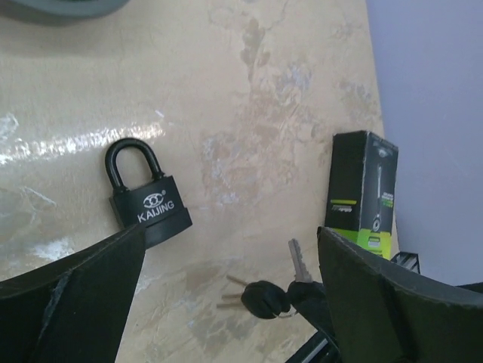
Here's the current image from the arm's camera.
Query: How long is the black padlock near x=153, y=206 at its longest point?
Result: Tip to tip, the black padlock near x=153, y=206 measures about 88 millimeters.
Query: Pick the farther one: the black padlock near x=153, y=206 or the small silver key near x=303, y=276.
Result: For the black padlock near x=153, y=206 versus the small silver key near x=303, y=276, the deeper object is the black padlock.
Query: If you measured straight from the black padlock near x=153, y=206 to the small silver key near x=303, y=276 with a ruler, what would you get?
Result: Straight-line distance, the black padlock near x=153, y=206 to the small silver key near x=303, y=276: 128 millimeters.
Query: would the black padlock near x=153, y=206 be more than 100 millimeters across
Result: no
